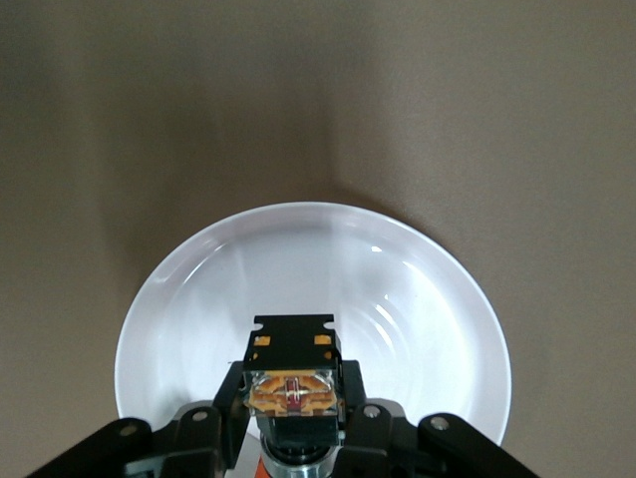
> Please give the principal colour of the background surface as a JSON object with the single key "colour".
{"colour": "brown"}
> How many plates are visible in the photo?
One plate.
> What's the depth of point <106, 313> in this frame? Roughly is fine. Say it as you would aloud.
nineteen centimetres
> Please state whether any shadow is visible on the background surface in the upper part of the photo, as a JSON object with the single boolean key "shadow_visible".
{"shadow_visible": true}
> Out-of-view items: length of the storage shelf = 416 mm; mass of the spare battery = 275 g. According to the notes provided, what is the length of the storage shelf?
The length of the storage shelf is 416 mm.
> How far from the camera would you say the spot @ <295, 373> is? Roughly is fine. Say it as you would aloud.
thirteen centimetres
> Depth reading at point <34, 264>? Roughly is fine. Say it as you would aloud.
nineteen centimetres
